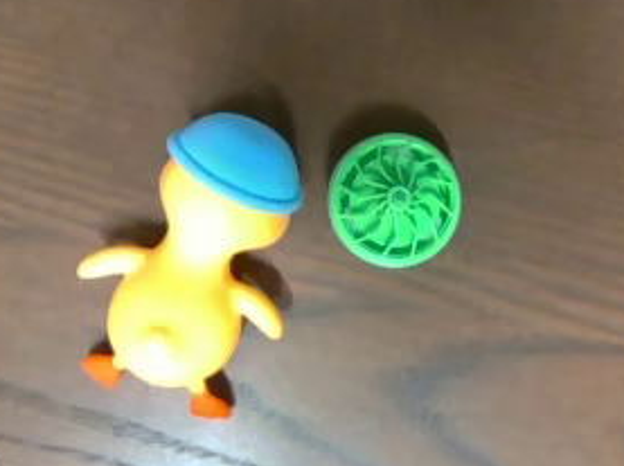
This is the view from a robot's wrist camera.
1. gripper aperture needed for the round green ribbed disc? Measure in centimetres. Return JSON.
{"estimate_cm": 5.0}
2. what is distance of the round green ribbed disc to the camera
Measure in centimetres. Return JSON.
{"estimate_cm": 28.0}
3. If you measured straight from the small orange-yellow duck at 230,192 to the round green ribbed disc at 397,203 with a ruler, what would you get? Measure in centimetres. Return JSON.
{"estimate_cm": 6.5}
